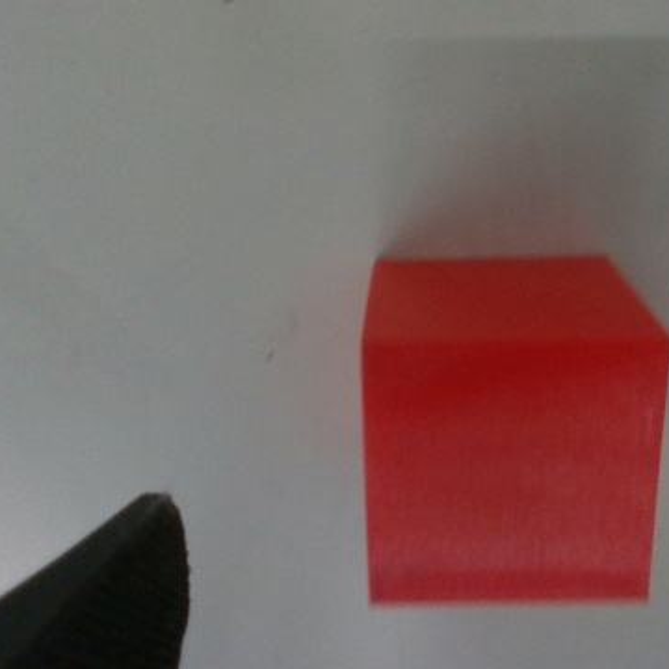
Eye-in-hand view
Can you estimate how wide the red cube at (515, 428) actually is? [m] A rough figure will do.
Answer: I'd say 0.05 m.
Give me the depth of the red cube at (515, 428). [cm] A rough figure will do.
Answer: The red cube at (515, 428) sits about 13 cm away.
